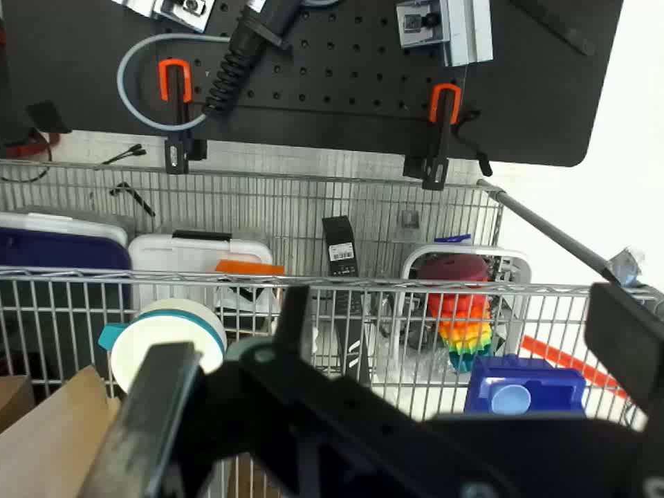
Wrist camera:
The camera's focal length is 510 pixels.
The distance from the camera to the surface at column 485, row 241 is 127.0cm.
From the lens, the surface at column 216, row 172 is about 121.2cm away.
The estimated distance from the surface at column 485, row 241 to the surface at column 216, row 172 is 68.4cm.
